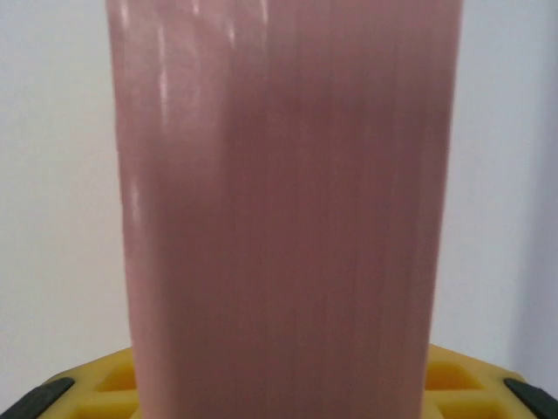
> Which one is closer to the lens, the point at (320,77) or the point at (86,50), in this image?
point at (320,77)
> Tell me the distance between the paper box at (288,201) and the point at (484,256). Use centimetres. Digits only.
34.8
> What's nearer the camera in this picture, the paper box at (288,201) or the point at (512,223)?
paper box at (288,201)
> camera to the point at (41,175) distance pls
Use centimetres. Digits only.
13.3
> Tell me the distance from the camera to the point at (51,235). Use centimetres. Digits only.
13.8
